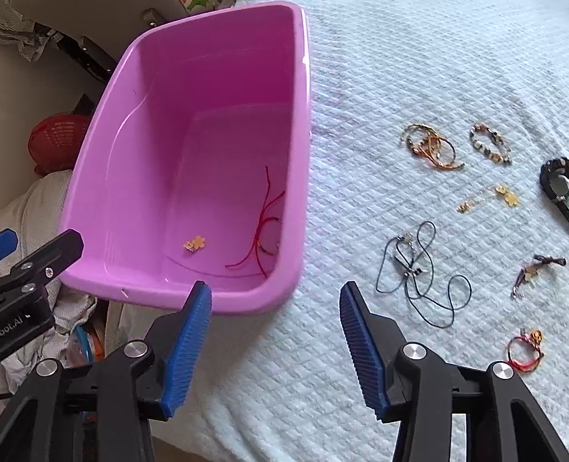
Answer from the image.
Operator: Give me the range from the camera to the dark charm near <533, 272>. I need it in inches. Digits only.
Robot: 12.5
Operator: depth of the surface at <333, 68>
I need it in inches. Digits only.
Robot: 19.0
Operator: distance camera the pink plastic tub near <107, 158>
I need it in inches. Digits only.
Robot: 12.9
Operator: Which is nearer to us in this shot, the surface at <223, 3> or the surface at <516, 140>?
Robot: surface at <516, 140>
Operator: the surface at <328, 177> vs the surface at <418, 293>, which is further away
Robot: surface at <328, 177>
